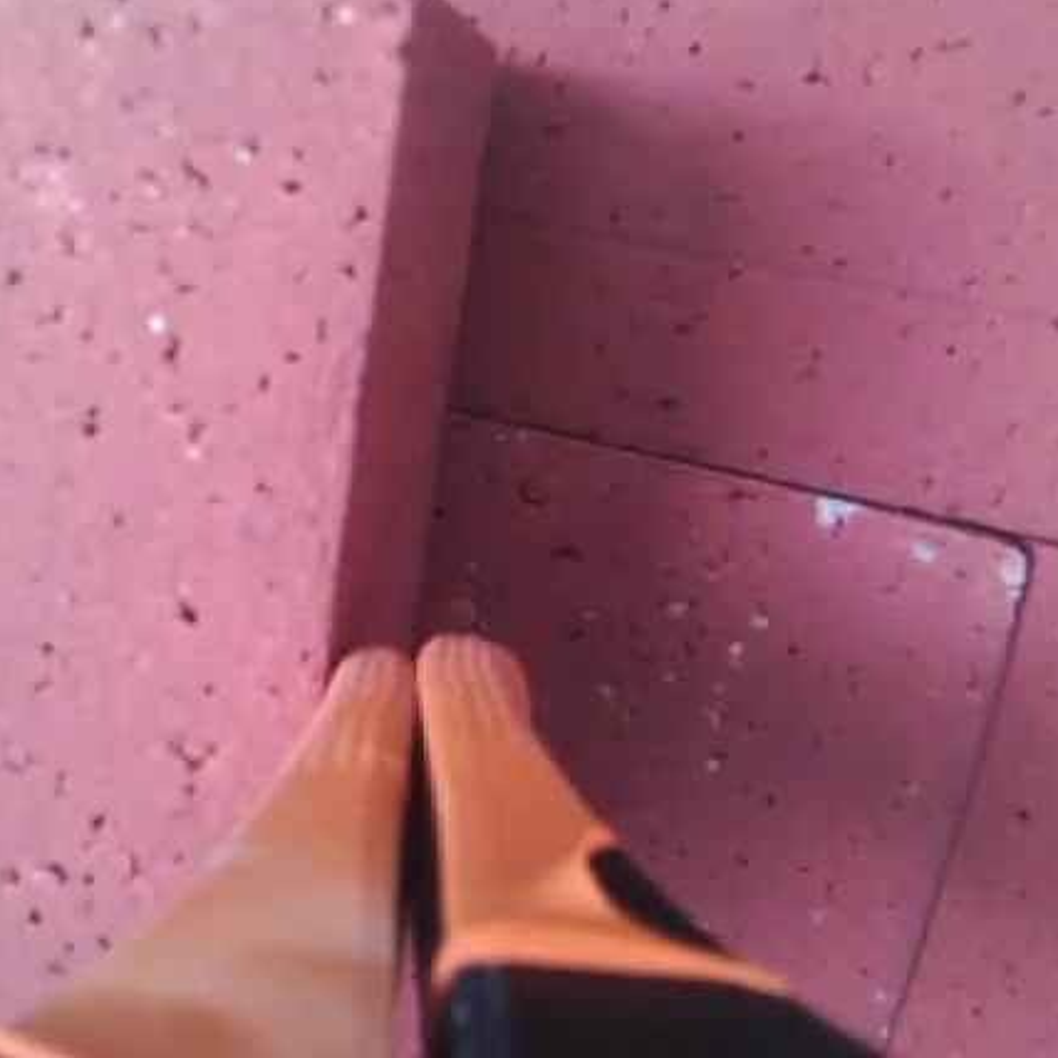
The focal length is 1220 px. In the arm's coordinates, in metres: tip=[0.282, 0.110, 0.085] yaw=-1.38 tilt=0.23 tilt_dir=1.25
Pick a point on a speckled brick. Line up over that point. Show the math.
Speckled brick: pixel (53, 246)
Spot straight below the gripper: (490, 562)
Error right in the picture ≈ -0.039 m
Error up in the picture ≈ 0.046 m
Picture right, in the arm's axes = (cos(yaw), sin(yaw)) = (cos(-1.38), sin(-1.38)) = (0.190, -0.982)
Picture up, in the arm's axes = (-sin(yaw), cos(yaw)) = (0.982, 0.190)
Move = error right · picture right + error up · picture up = -0.039 · (0.190, -0.982) + 0.046 · (0.982, 0.190) = (0.038, 0.047) m
New position = tip + move = (0.282, 0.110) + (0.038, 0.047) = (0.320, 0.157) m
Length of the move = √(0.038² + 0.047²) = 0.060 m
Lined up to begin with (within 0.02 m)? 0.060 ≥ 0.02, so no
